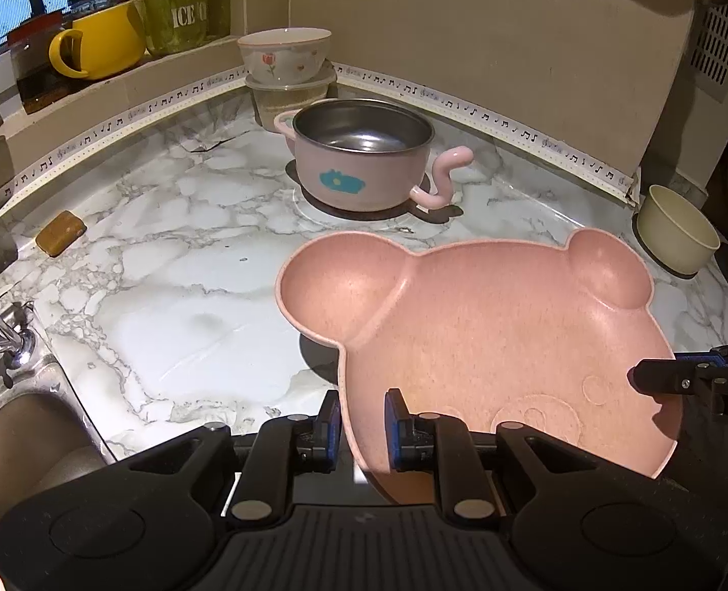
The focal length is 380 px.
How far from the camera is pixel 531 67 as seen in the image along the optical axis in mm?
308

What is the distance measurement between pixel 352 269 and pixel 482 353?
0.08 meters

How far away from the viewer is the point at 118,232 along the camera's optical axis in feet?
1.01

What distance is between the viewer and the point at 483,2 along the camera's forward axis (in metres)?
0.29

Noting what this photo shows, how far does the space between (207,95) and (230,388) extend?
37.6cm

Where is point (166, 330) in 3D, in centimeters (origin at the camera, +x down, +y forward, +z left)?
(2.4, 24.3, 14.0)

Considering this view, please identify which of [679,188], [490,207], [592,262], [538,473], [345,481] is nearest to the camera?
[538,473]

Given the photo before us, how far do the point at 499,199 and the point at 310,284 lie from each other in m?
0.27

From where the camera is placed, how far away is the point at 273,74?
0.37 m

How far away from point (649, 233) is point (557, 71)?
8.08 inches

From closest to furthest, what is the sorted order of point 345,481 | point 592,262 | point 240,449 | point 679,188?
point 240,449
point 345,481
point 592,262
point 679,188

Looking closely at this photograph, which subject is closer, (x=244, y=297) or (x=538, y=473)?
(x=538, y=473)

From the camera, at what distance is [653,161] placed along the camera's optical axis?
44.0 cm

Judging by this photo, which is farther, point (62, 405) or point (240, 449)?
point (62, 405)

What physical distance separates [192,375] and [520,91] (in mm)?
397

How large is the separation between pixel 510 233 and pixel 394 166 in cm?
13.5

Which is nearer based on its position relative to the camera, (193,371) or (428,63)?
(193,371)

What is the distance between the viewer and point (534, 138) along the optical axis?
0.36m

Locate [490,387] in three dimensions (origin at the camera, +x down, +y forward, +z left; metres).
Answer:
(0.049, 0.191, -0.067)

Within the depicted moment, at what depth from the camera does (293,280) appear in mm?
185

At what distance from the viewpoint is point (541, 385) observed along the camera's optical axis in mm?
193

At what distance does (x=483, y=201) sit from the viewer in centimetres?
37.2

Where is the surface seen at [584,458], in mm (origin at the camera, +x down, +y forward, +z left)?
(38, 72, -52)
